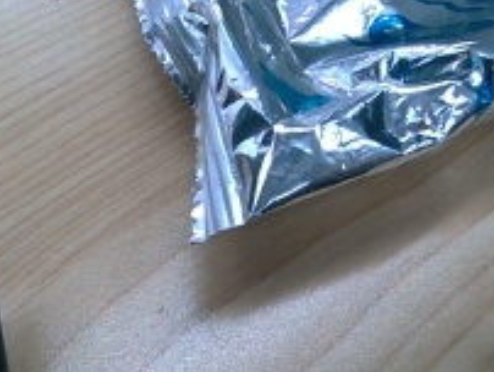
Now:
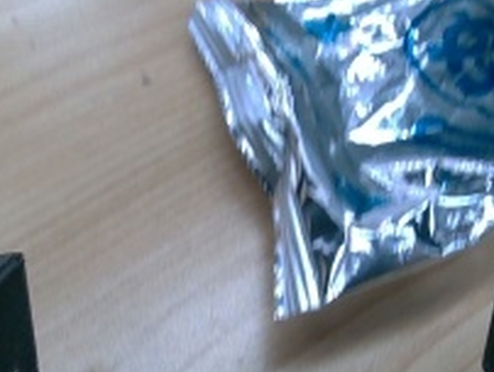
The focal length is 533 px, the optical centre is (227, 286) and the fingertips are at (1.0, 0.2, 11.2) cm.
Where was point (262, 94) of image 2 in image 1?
out of view
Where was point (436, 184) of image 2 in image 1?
[393, 77]
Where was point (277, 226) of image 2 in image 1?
[198, 140]
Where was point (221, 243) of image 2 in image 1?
[140, 172]
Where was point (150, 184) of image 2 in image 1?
[55, 109]
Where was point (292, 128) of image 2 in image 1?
[212, 18]
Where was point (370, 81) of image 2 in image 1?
out of view
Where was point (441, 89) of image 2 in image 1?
out of view
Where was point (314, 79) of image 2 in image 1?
out of view
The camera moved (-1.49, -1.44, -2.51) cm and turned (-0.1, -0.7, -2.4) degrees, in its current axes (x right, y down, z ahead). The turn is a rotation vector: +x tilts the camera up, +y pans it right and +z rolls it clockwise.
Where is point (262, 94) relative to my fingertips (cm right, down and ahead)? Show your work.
In image 1: out of view, so can't triangulate
Estimated depth: about 13.7 cm
Right of the camera = (x - centre x) * depth / focal length = (262 - 227) * 13.7 / 533 = 0.9 cm
Down from the camera = (y - centre y) * depth / focal length = (94 - 286) * 13.7 / 533 = -4.9 cm
Offset = (right, down, depth) - fingertips = (0.9, -4.9, 13.7) - (1.0, 0.2, 11.2) = (-0.1, -5.1, 2.5) cm
Is that point where the fingertips would close? no
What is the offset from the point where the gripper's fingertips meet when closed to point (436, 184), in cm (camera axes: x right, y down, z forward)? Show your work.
In image 1: (393, 77)
Lens distortion: small
With the camera's turn undone = (393, 77) rotated by (0.1, 0.7, 2.4) degrees = (409, 82)
Disparity in y = 82 - 184 = -102 px
Pixels from centre = 82 - 286 = -204 px
Depth = (focal length * move down - pixels from centre * move ahead) / disparity = (533 * (-1.44) - (-204) * (-2.51)) / (-102) = (-767.52 - 512.04) / (-102) = -1279.56 / (-102) = 12.5 cm
Right of the camera = (x - centre x) * depth / focal length = (436 - 227) * 12.5 / 533 = 4.9 cm
Down from the camera = (y - centre y) * depth / focal length = (184 - 286) * 12.5 / 533 = -2.4 cm
Offset = (right, down, depth) - fingertips = (4.9, -2.4, 12.5) - (1.0, 0.2, 11.2) = (3.9, -2.6, 1.3) cm
Is that point where the fingertips would close? no
